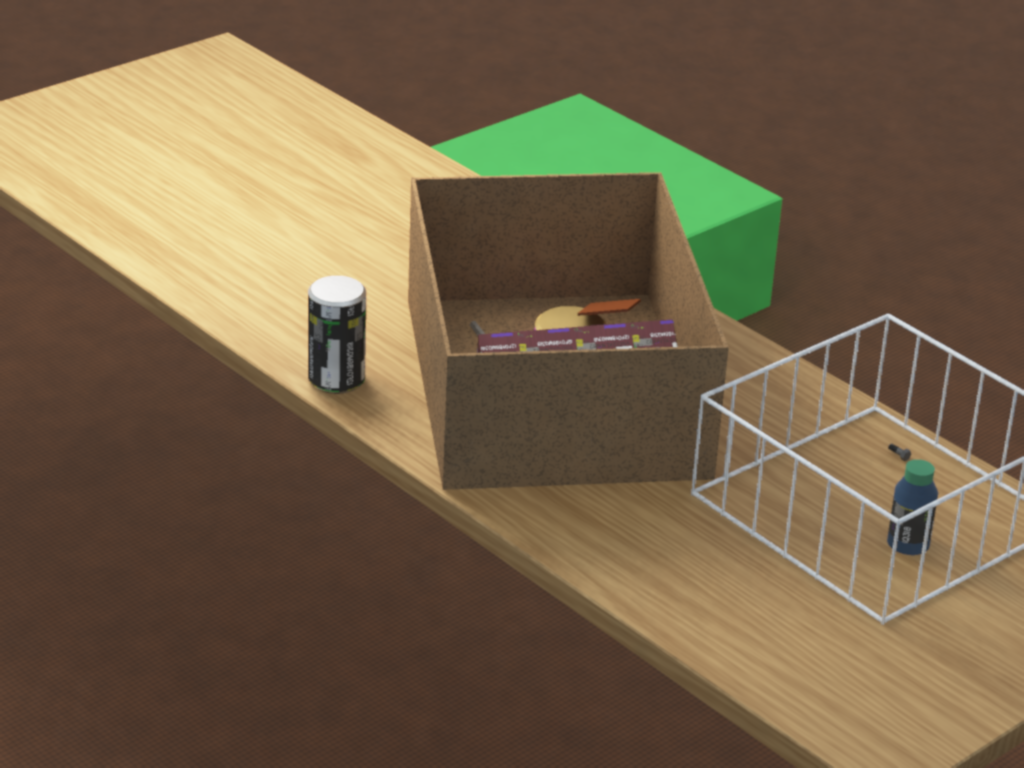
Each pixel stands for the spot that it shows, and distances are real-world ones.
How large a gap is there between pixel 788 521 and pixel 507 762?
107.4 centimetres

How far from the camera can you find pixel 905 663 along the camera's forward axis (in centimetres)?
247.0

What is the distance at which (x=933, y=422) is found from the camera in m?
4.345

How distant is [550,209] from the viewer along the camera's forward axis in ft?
9.759

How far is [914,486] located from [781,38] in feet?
10.614

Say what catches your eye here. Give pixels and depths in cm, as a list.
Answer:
- bottle (911, 500): 259.0 cm

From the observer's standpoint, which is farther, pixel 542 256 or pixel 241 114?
pixel 241 114

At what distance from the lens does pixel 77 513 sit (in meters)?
4.006

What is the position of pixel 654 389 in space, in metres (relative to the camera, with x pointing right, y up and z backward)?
(0.152, -0.006, -2.655)

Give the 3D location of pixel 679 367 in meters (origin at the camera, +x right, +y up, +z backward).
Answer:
(0.178, 0.018, -2.644)

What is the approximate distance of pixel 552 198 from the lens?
9.734 feet

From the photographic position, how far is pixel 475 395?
8.626 ft

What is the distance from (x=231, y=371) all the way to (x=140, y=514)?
45.4 centimetres

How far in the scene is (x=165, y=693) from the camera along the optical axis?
3.636 m

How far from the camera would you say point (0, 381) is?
14.194ft

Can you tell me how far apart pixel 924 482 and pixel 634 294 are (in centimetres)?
58.5

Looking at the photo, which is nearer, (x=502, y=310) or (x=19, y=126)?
(x=502, y=310)

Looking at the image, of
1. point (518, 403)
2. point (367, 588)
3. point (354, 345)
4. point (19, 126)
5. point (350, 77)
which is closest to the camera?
point (518, 403)
